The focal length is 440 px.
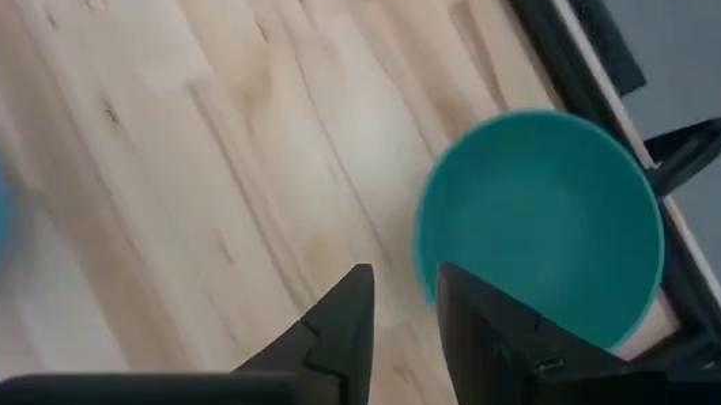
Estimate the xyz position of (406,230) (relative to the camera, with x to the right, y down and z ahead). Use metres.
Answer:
(0.032, 0.020, 0.313)

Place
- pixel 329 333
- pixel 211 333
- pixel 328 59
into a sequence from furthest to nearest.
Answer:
1. pixel 328 59
2. pixel 211 333
3. pixel 329 333

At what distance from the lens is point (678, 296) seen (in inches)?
12.79

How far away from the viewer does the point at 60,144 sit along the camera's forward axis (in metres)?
0.292

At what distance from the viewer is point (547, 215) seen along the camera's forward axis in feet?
0.984

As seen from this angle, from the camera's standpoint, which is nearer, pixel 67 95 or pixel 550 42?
pixel 67 95

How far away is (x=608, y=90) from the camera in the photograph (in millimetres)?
328

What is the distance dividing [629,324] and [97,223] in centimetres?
33.3

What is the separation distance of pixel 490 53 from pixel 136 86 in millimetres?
256

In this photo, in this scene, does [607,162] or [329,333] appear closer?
[329,333]

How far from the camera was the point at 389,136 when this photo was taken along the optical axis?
31.9 centimetres

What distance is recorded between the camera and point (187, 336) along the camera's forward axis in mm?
288

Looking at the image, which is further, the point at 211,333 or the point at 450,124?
the point at 450,124

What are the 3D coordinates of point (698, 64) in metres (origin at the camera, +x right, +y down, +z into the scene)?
(0.999, -0.408, 1.291)

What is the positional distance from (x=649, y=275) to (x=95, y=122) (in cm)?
36.1

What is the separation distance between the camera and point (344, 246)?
307mm

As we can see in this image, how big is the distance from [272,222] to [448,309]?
224 mm

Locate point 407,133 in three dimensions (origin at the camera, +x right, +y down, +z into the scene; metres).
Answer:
(0.034, -0.050, 0.321)

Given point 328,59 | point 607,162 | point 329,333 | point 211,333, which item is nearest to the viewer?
point 329,333

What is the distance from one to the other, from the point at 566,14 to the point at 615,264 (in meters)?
0.189

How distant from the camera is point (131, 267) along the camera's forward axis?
28.8 centimetres

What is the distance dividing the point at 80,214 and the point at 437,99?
25.7 cm

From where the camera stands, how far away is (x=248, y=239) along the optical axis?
0.299 metres
